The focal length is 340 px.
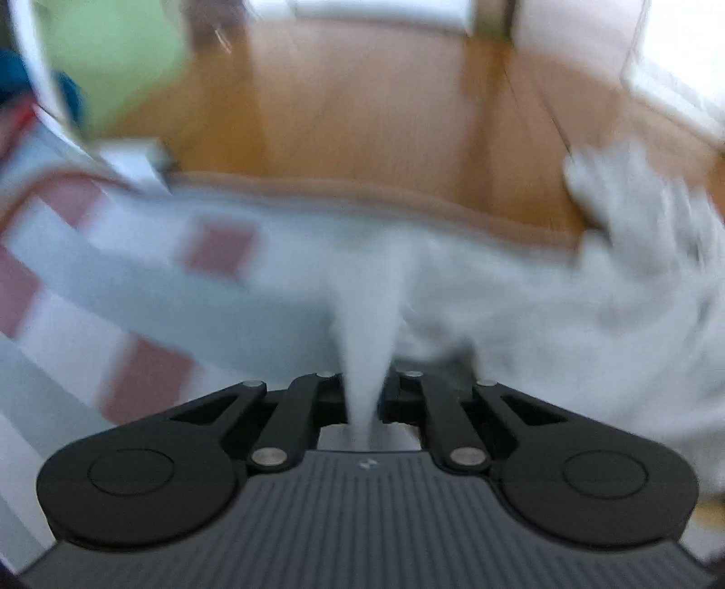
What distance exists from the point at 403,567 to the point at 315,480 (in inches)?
1.01

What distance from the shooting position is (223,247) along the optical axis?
262 millimetres

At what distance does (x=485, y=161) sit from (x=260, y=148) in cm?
26.2

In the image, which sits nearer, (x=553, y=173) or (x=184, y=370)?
(x=184, y=370)

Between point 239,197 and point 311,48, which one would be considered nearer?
point 239,197

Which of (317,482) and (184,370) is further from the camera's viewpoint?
(184,370)

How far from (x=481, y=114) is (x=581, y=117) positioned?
26.6 cm

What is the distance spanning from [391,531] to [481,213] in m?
0.300

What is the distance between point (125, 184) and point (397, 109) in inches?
14.36

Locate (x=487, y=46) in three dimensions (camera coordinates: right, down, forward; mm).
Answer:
(356, -724, 772)

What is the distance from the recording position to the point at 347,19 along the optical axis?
90.5cm

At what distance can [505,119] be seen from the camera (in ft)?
1.442

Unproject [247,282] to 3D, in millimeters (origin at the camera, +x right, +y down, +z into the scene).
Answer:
(-89, -6, 242)

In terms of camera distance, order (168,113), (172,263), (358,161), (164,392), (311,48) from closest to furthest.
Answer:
(164,392) < (172,263) < (358,161) < (168,113) < (311,48)

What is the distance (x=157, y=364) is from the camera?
19.9 cm

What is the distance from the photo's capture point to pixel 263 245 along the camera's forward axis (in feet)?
0.865

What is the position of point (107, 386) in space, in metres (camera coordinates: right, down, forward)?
(-0.187, 0.069, 0.184)

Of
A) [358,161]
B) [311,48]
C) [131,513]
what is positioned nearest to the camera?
[131,513]

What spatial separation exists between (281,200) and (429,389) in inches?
9.85

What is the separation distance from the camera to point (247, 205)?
0.293 metres

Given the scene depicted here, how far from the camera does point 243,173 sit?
32.8cm

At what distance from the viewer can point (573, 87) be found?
0.641m

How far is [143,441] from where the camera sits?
2.37 inches
